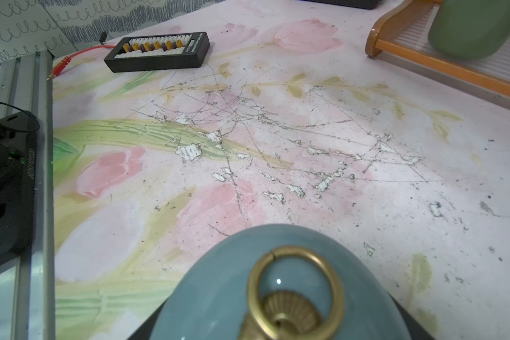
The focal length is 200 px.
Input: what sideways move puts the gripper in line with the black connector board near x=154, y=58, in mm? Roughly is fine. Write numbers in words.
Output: left one hundred seventy-nine millimetres
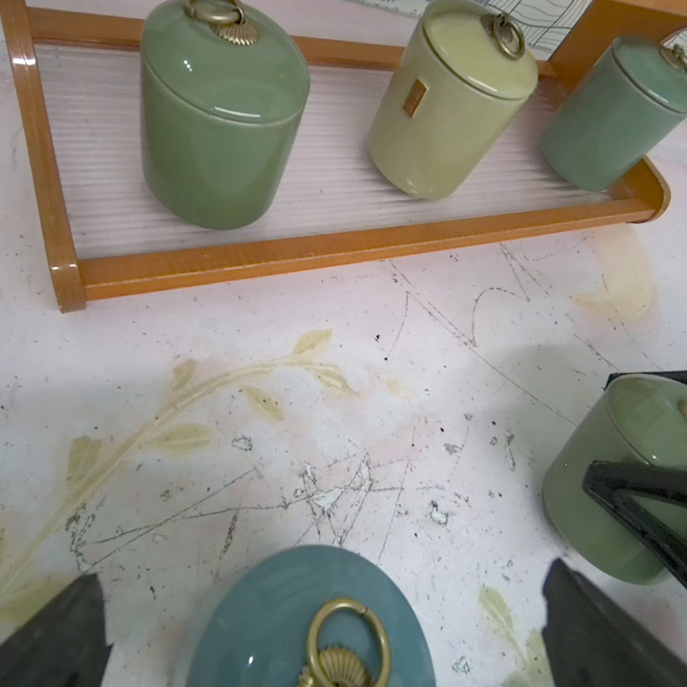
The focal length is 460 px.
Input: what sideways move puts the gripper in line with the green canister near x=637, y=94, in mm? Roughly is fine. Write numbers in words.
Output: right two hundred twenty-eight millimetres
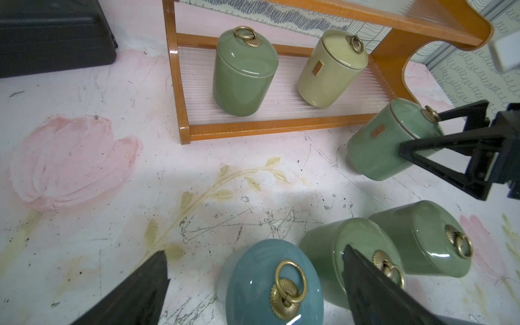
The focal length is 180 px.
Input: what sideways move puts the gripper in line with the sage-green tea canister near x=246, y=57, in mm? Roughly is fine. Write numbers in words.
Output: left eleven millimetres
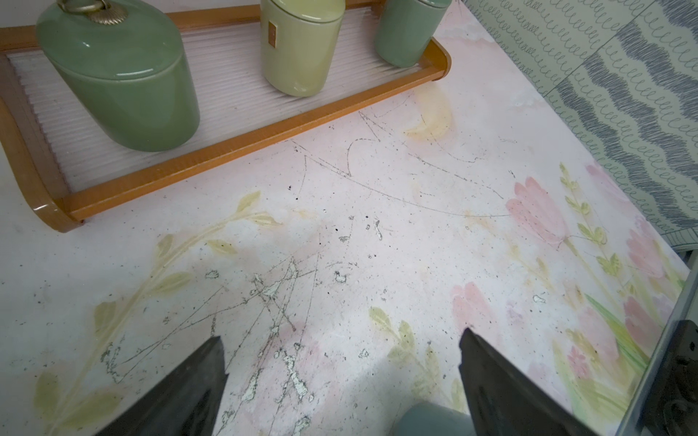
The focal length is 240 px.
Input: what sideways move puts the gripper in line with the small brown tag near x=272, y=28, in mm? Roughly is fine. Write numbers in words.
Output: left sixty-six millimetres
